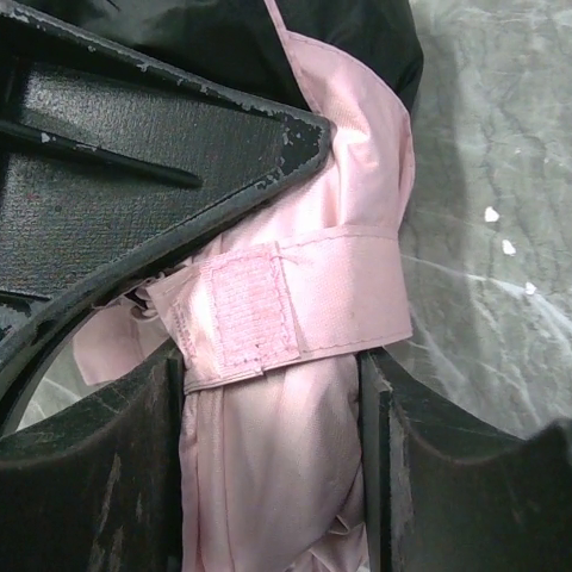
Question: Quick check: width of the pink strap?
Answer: roughly 2.7 cm

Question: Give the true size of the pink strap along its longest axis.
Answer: roughly 5.7 cm

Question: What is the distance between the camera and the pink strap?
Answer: roughly 11.3 cm

